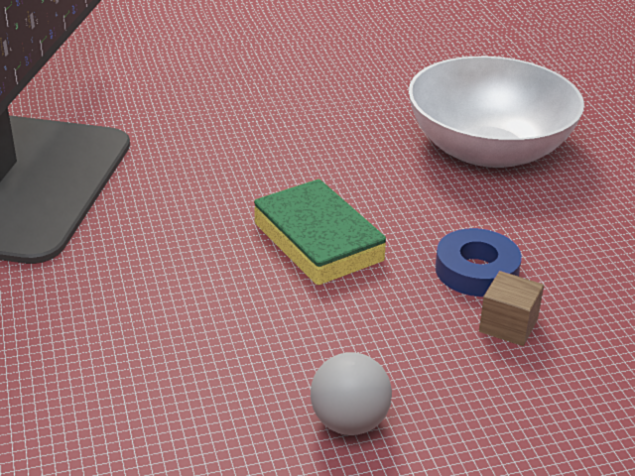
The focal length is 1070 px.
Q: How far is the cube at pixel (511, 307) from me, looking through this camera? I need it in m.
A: 0.813
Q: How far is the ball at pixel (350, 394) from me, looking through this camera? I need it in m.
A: 0.714
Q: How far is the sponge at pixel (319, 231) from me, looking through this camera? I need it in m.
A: 0.903
